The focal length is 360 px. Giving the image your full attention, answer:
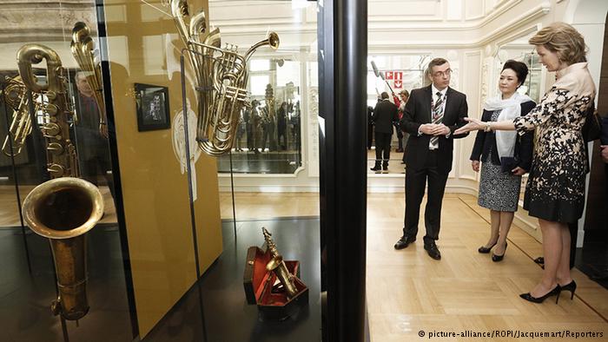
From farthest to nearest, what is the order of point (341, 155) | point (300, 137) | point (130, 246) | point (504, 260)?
point (504, 260), point (130, 246), point (300, 137), point (341, 155)

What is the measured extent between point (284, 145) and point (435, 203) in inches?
88.8

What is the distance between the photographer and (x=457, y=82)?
530cm

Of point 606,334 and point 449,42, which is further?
point 449,42

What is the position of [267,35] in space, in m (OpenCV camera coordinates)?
(-0.11, -0.43, 1.15)

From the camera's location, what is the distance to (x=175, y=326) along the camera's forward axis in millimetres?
1500

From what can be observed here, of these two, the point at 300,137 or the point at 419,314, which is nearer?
the point at 300,137

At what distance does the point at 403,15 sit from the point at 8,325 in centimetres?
542

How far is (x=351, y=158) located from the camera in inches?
38.7

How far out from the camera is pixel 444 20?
5172 mm

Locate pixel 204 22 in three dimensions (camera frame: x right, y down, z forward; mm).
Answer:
(-308, -461, 1120)

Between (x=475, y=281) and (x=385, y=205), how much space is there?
226cm

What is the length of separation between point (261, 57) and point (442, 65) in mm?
2253

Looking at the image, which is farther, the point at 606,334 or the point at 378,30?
the point at 378,30

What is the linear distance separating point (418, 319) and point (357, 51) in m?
1.91

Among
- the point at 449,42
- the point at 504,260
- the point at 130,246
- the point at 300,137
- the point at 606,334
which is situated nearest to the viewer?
the point at 300,137

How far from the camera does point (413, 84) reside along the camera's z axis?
5.61 meters

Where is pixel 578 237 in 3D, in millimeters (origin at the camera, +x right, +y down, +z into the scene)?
(2453, 595, 3242)

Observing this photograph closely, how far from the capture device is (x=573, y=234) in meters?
2.73

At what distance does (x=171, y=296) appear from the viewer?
1.52m

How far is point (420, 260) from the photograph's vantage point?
3.12 metres

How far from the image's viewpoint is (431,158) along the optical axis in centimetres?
306

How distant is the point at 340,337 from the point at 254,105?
765 mm
